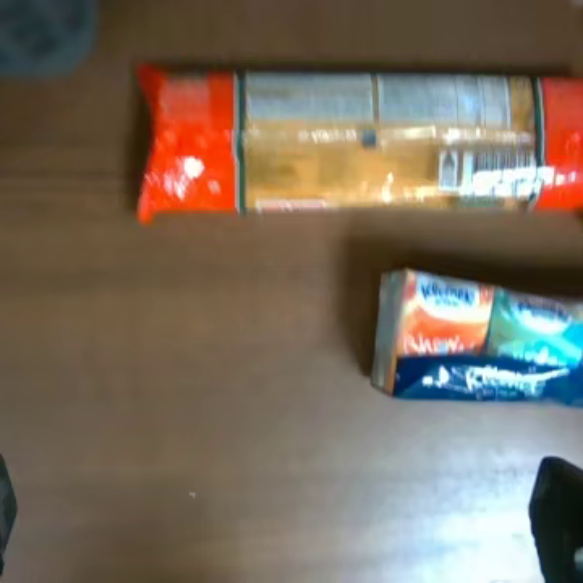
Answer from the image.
Find: distance between gripper tips and the multicoloured tissue pack at <478, 342>. Answer in cm. Roughly is fine.
Answer: 22 centimetres
